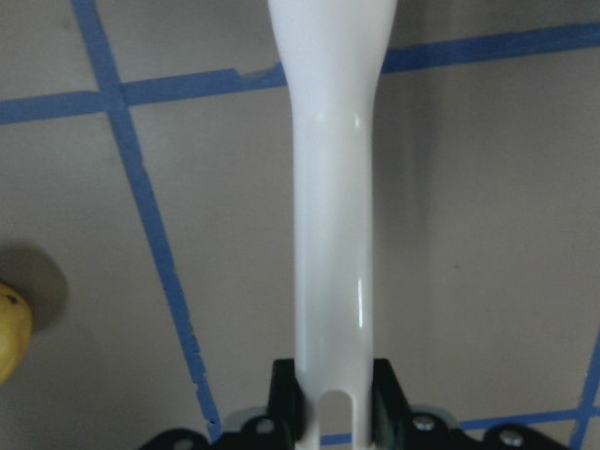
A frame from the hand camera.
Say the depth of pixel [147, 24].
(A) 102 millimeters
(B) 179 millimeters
B
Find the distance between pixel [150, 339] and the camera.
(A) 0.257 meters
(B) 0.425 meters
A
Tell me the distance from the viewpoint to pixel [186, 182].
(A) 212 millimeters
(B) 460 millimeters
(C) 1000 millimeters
A
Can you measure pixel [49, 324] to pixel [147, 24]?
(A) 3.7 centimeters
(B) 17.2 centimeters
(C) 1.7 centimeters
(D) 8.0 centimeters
B
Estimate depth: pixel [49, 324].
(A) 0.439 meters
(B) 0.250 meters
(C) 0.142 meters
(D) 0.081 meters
B
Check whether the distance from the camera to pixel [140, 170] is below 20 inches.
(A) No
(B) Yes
B
